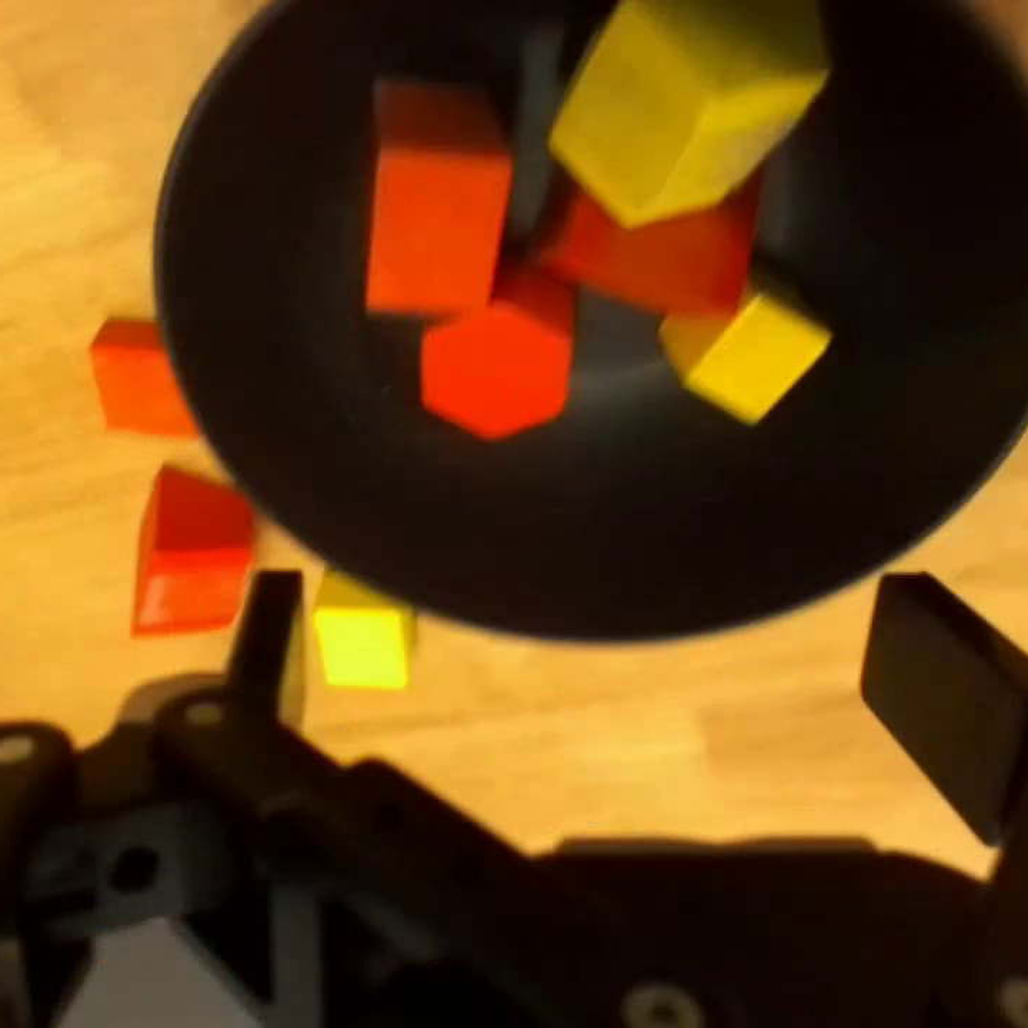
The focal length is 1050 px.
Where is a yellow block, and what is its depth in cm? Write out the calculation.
Location: (706, 69)
Endpoints: (560, 113), (801, 113)
Apparent span = 801 - 560 = 241 px
Physical span ≈ 4.5 cm
Distance from the camera = focal length × physical span / apparent span = 1050 × 4.5 / 241 = 19.6 cm
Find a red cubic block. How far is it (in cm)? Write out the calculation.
Location: (444, 159)
Endpoints: (435, 313), (445, 86)
Apparent span = √((445 - 435)² + (313 - 86)²) = 227 px
Physical span ≈ 4.9 cm
Distance from the camera = focal length × physical span / apparent span = 1050 × 4.9 / 227 = 22.7 cm
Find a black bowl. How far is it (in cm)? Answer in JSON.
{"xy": [648, 518], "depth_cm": 27.1}
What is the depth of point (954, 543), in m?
0.31
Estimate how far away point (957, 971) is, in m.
0.07
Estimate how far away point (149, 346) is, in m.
0.28
